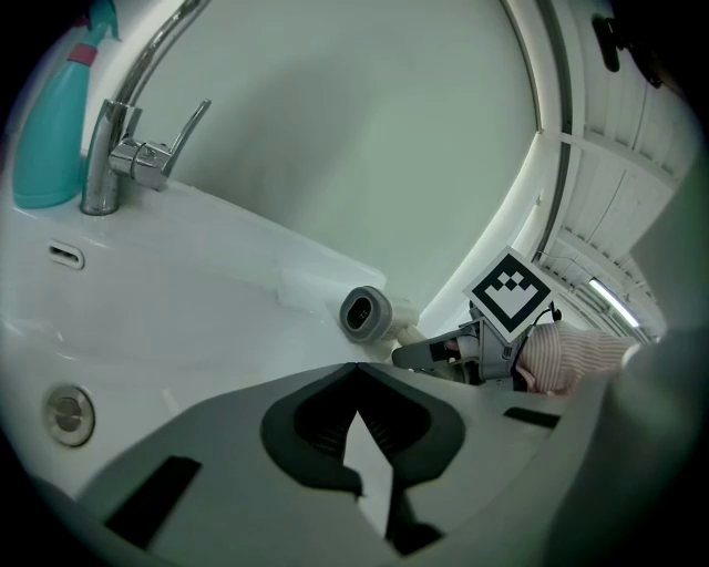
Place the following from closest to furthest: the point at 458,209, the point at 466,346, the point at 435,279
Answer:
the point at 466,346 < the point at 458,209 < the point at 435,279

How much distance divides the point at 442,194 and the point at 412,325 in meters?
0.592

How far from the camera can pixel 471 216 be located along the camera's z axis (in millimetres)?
742

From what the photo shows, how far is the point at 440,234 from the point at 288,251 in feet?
2.249

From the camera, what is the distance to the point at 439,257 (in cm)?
79.9

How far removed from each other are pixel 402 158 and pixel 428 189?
16.6 cm

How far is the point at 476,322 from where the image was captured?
0.433ft

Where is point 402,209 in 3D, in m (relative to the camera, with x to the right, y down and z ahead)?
(0.160, -0.250, 0.520)

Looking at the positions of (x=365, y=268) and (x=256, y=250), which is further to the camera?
(x=365, y=268)

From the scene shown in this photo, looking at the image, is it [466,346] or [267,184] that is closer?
[466,346]

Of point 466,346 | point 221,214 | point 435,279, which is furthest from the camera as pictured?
point 435,279

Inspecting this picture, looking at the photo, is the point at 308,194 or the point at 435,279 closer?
the point at 308,194

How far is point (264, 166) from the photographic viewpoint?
0.275 meters

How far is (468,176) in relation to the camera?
0.569 meters

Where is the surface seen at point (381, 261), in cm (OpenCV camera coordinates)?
(10.0, -8.5, 61.3)

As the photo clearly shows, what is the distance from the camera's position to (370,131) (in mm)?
327

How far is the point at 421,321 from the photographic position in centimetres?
109.2

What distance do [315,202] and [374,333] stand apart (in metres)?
0.339

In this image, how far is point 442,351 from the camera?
159 millimetres

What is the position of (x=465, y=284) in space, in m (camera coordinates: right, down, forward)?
(0.704, -0.004, 0.948)

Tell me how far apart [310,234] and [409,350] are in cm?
35.9

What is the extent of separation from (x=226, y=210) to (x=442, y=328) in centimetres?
117.3

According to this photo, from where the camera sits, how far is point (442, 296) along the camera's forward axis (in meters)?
1.034
